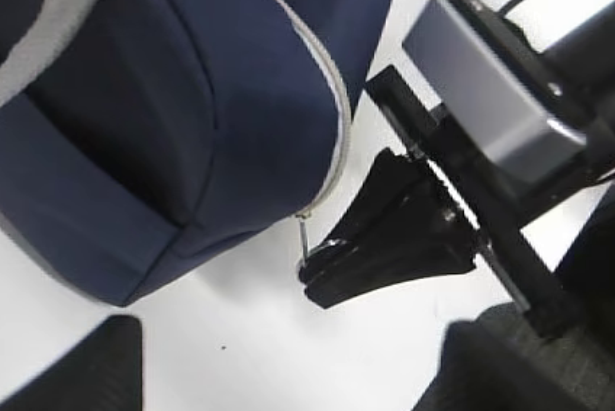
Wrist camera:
Input: In this image, how far are the gripper's fingertips from the bag at (154, 92) in centimetres? Answer in JSON.
Output: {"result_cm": 11.1}
